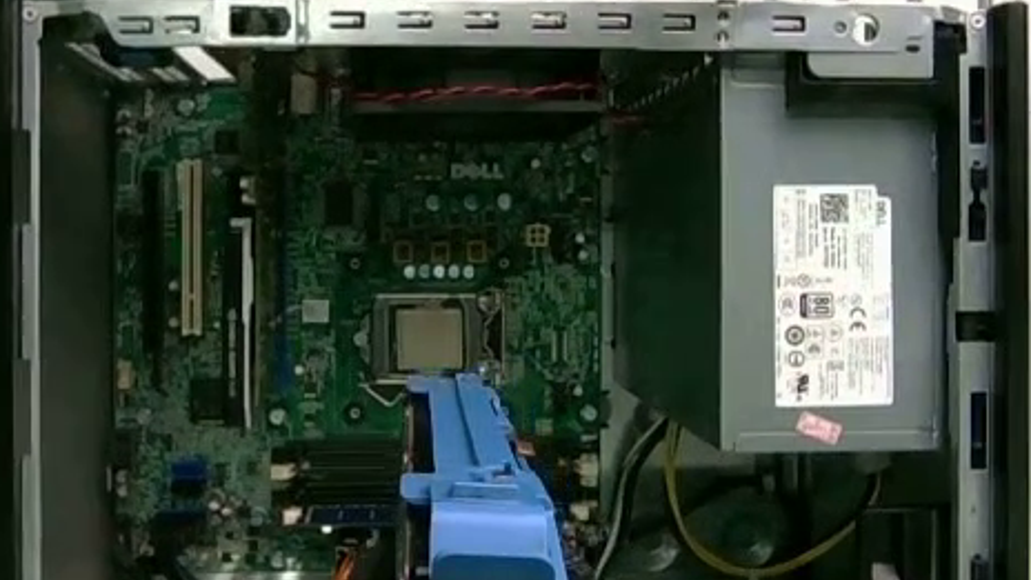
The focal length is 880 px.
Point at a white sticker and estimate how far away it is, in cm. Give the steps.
Position in the image: (832, 234)
Endpoints: (833, 185), (833, 405)
Size in the image = 405 - 185 = 220 px
Actual size ≈ 7.7 cm
Depth = focal length · actual size / size in the image = 880 · 7.7 / 220 = 30.8 cm
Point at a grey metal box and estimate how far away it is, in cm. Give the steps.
Position in the image: (727, 145)
Endpoints: (782, 65), (782, 452)
Size in the image = 452 - 65 = 387 px
Actual size ≈ 13.5 cm
Depth = focal length · actual size / size in the image = 880 · 13.5 / 387 = 30.7 cm
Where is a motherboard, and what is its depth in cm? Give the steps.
Position in the image: (309, 263)
Endpoints: (116, 327), (602, 333)
Size in the image = √((602 - 116)² + (333 - 327)²) = 486 px
Actual size ≈ 24.4 cm
Depth = focal length · actual size / size in the image = 880 · 24.4 / 486 = 44.2 cm
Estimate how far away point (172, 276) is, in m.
0.434
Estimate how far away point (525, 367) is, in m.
0.446
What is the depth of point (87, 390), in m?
0.388
